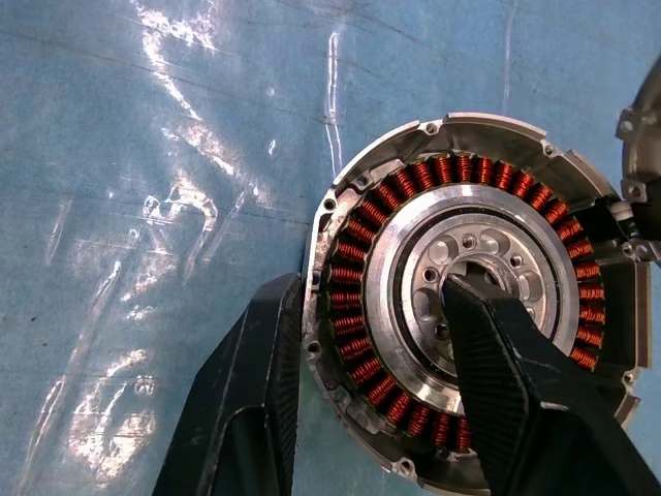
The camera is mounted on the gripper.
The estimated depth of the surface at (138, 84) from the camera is 4.2 in.
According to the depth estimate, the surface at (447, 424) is 4.1 in from the camera.
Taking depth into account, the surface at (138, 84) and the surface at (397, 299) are 3.5 in apart.
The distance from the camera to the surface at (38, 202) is 3.8 in.
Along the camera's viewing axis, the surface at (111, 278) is 3.9 in out.
